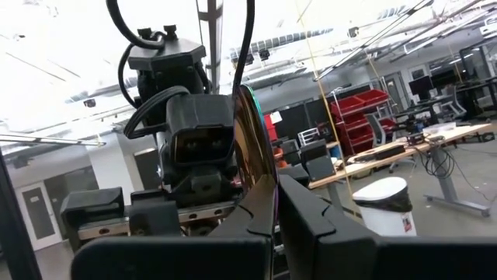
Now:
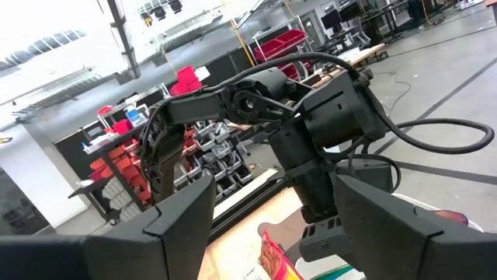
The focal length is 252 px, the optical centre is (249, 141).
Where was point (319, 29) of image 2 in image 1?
[403, 93]
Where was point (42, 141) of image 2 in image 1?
[125, 151]
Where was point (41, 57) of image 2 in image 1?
hidden
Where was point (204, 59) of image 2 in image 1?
[278, 103]
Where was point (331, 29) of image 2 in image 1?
[418, 94]
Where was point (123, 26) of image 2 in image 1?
[216, 68]
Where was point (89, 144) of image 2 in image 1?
hidden
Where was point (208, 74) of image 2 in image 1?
[280, 119]
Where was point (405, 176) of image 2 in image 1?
out of view
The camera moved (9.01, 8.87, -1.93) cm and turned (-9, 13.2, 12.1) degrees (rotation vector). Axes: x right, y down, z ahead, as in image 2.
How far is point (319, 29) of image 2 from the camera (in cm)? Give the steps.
Match in image 1: (403, 93)
Lens distortion: small
Without the rotation = (403, 93) rotated by (9, -13.2, -12.1) degrees = (321, 33)
Parallax in y = 33 − 29 = 4 px, too small to triangulate
Depth by eye ≈ 534.5 cm
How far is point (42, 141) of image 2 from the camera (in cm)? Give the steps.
Match in image 1: (125, 151)
Lens distortion: small
Without the rotation = (125, 151) rotated by (9, -13.2, -12.1) degrees = (44, 147)
Parallax in y = 147 − 141 = 6 px, too small to triangulate
Depth by eye ≈ 430.5 cm
